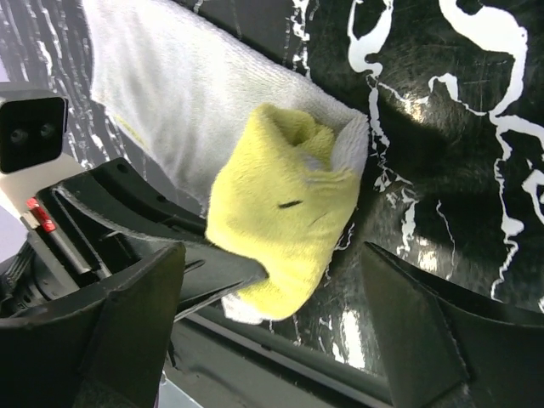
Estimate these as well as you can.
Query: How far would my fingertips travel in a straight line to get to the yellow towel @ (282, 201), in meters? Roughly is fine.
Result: approx 0.02 m
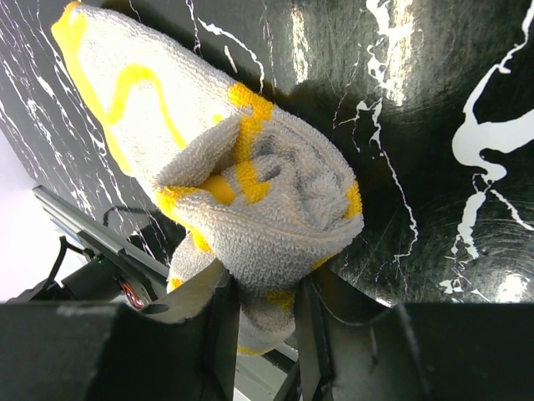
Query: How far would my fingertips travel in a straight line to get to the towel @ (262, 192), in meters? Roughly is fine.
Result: approx 0.04 m
